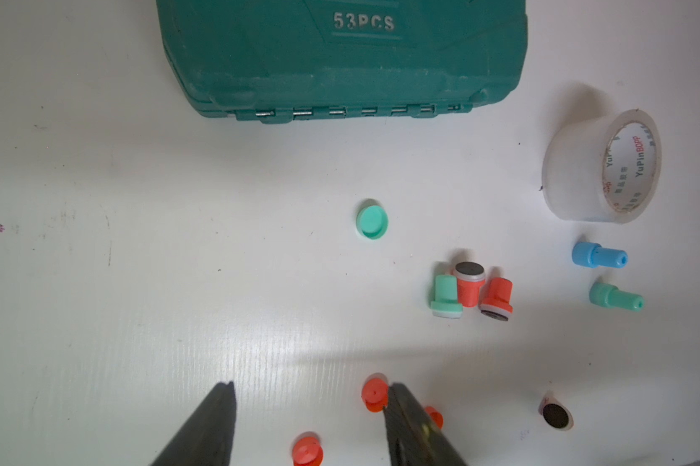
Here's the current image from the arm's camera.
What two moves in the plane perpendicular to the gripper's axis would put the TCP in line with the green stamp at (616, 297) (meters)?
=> 0.34 meters to the right / 0.11 meters down.
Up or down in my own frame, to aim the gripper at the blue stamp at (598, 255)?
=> Down.
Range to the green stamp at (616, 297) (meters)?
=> 0.31 meters.
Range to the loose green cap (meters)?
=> 0.24 meters.
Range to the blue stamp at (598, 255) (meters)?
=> 0.30 meters.
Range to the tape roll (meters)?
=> 0.25 meters.
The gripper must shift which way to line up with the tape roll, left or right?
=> Right.
